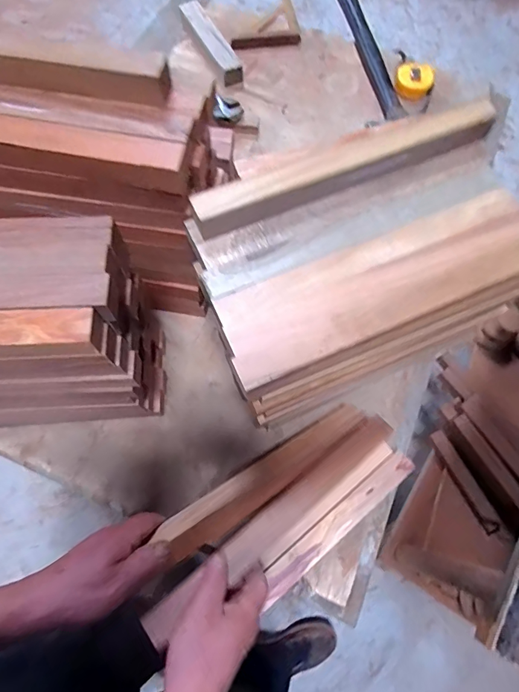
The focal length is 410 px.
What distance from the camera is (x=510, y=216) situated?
407 millimetres

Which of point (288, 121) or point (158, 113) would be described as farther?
point (288, 121)

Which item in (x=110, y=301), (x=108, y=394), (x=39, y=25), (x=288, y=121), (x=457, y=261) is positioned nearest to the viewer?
(x=110, y=301)

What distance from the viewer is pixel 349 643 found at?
1064 mm

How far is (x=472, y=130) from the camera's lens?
1.349 ft

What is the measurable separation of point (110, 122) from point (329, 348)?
10.91 inches

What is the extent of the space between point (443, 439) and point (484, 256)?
778 millimetres

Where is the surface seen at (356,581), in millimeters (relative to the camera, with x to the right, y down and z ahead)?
(120, 290, 505)

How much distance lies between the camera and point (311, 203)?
409 mm

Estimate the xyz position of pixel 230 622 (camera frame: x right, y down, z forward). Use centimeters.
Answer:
(-2.5, 24.4, 36.2)

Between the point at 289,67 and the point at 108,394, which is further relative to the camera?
the point at 289,67

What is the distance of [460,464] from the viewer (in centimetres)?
102.5

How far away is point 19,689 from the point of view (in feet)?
1.275

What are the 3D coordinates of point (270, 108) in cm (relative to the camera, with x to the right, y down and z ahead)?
(2.1, -44.2, 76.2)

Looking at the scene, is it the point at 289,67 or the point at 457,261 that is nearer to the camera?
the point at 457,261

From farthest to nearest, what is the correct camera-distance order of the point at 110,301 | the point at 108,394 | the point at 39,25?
the point at 39,25 → the point at 108,394 → the point at 110,301

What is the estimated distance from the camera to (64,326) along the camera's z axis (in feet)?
1.063

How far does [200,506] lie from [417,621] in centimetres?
98.1

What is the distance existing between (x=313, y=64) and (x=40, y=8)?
2.017 meters

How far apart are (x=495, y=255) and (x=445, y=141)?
5.04 inches

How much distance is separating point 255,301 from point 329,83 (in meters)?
0.642

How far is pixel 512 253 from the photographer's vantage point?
0.393 meters

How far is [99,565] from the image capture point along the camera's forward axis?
0.366m
